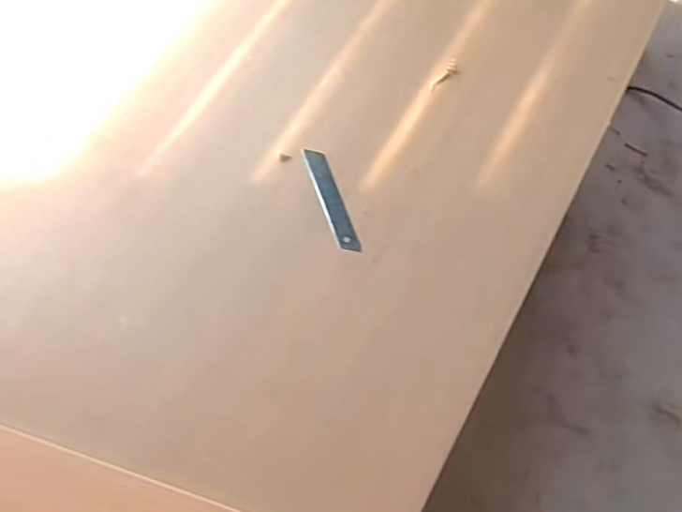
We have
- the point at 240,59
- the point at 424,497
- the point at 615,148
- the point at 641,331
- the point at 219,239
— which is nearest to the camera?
the point at 424,497

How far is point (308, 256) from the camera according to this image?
0.49 m

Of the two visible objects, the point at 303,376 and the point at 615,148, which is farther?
the point at 615,148

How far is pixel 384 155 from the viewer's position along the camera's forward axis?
20.85 inches

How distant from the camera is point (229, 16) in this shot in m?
0.56

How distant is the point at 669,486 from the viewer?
4.097 feet

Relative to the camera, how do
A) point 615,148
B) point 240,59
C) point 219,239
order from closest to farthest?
1. point 219,239
2. point 240,59
3. point 615,148

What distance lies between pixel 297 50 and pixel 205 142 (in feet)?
0.41

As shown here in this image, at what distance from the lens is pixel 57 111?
62.8cm

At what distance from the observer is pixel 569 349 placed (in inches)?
52.80

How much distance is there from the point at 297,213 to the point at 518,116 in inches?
8.89

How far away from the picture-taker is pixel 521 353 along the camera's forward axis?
4.497 feet

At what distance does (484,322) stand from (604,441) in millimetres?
945

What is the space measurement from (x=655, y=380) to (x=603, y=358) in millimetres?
113

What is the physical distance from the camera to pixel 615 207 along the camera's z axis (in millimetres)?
1533

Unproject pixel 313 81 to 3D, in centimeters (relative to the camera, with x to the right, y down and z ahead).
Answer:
(-2.5, -15.9, 54.5)

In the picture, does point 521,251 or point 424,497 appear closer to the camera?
point 424,497

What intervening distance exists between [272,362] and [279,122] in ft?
0.68

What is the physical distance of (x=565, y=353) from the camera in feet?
4.38

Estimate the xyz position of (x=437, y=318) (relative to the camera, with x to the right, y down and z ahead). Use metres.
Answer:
(0.077, 0.050, 0.480)

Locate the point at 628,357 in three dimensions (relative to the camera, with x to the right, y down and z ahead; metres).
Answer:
(0.616, 0.218, 1.285)

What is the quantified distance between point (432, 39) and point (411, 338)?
0.29 metres

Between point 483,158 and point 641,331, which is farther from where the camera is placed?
point 641,331
